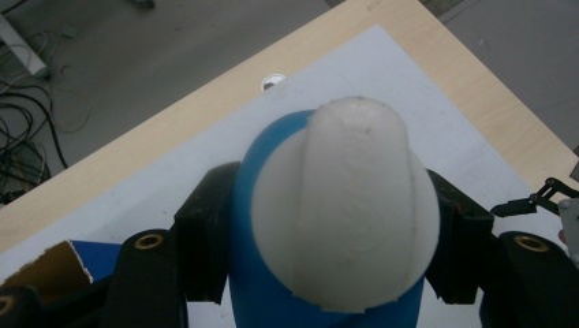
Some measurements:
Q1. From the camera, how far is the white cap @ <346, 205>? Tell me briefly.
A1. The depth of the white cap @ <346, 205> is 0.2 feet.

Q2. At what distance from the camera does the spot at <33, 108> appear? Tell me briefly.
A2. The distance between the lens and the spot at <33, 108> is 4.4 feet.

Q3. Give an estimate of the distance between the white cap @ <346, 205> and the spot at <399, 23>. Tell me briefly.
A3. The 3D distance between the white cap @ <346, 205> and the spot at <399, 23> comes to 2.1 feet.

